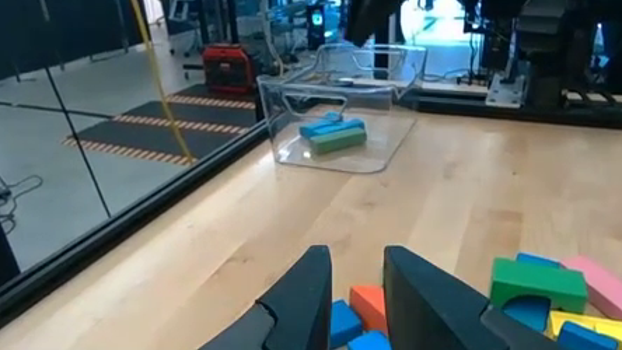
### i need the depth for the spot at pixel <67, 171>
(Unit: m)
~2.68 metres

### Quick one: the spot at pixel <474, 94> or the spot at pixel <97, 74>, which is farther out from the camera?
the spot at pixel <97, 74>

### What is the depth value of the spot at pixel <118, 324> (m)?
~0.33 metres

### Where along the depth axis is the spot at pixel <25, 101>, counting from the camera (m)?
~4.04 metres

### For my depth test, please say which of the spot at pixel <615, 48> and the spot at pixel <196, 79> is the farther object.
the spot at pixel <196, 79>

